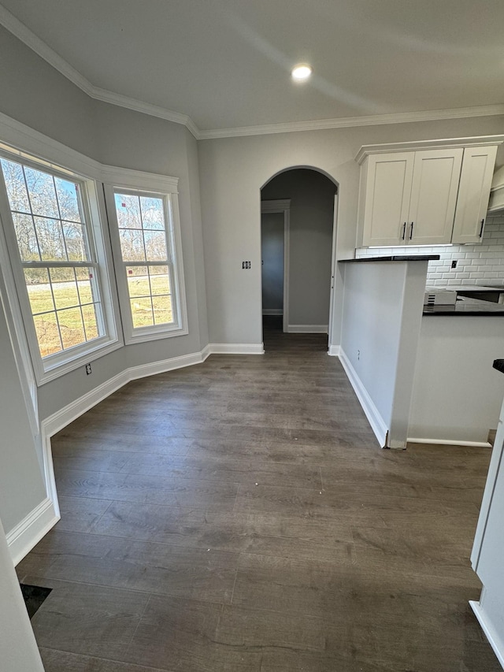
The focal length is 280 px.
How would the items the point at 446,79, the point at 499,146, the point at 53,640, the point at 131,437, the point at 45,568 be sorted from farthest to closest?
the point at 499,146 → the point at 446,79 → the point at 131,437 → the point at 45,568 → the point at 53,640

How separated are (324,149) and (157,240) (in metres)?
2.29

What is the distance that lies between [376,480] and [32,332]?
2.56 meters

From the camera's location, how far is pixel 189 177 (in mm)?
3316

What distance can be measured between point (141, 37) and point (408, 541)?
3569 mm

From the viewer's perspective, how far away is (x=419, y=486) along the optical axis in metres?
1.61

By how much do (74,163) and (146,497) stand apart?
8.86ft

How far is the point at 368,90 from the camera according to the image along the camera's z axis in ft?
8.93

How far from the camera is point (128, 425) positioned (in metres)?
2.31

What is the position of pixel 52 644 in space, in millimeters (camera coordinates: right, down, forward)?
(-698, 1077, 972)

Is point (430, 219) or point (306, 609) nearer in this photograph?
point (306, 609)

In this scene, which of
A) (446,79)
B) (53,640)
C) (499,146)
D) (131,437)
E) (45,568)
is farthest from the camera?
(499,146)

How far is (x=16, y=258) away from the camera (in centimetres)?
193

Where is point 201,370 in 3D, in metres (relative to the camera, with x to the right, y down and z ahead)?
(-0.63, 0.43, 3.46)

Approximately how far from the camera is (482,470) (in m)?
1.71

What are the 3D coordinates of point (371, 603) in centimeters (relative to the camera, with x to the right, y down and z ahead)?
(46, 102, 106)

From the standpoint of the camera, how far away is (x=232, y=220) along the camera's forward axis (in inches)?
146

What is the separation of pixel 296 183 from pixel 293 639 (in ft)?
17.1

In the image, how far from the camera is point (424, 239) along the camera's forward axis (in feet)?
10.3

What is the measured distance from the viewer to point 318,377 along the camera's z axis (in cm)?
316

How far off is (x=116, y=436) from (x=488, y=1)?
391cm

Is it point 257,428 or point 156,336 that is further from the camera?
point 156,336

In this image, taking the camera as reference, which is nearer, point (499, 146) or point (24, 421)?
point (24, 421)
